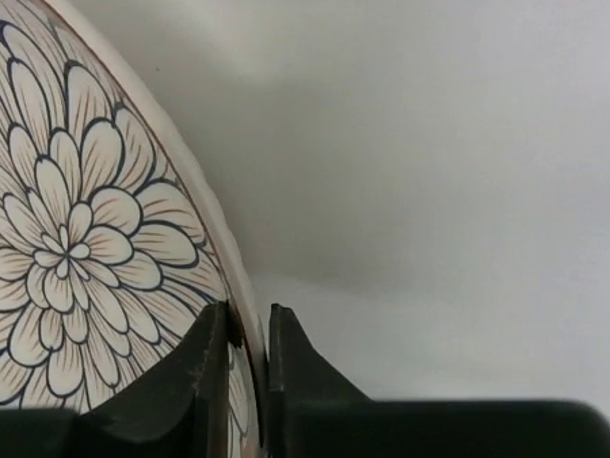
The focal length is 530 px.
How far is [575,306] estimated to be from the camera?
0.130 meters

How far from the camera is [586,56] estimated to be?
10.9 cm

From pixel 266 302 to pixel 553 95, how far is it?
0.322 feet

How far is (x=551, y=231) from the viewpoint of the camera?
0.125 m

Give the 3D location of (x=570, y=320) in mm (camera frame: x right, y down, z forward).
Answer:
(65, 22, 132)

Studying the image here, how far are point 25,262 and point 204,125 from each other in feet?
0.298

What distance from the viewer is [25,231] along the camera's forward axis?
0.592 feet

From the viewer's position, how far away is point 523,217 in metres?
0.126

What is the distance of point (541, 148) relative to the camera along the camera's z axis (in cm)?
11.9

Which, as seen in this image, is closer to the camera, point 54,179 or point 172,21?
point 172,21

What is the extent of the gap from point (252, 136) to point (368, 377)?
0.081 metres

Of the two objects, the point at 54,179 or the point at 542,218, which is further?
the point at 54,179

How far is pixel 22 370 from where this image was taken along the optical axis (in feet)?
0.646

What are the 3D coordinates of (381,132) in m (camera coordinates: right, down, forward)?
(0.019, -0.023, 0.131)

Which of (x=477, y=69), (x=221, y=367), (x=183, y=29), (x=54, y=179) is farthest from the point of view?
(x=54, y=179)

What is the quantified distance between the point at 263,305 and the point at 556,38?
0.107 metres

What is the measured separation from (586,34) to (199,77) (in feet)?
0.302

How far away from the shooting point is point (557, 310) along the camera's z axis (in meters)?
0.132

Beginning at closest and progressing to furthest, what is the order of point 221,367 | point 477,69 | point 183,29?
1. point 221,367
2. point 477,69
3. point 183,29

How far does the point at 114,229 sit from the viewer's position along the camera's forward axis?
166mm

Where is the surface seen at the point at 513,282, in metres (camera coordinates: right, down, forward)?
(0.052, 0.013, 0.134)

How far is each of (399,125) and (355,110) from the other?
11mm

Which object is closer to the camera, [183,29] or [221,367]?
[221,367]
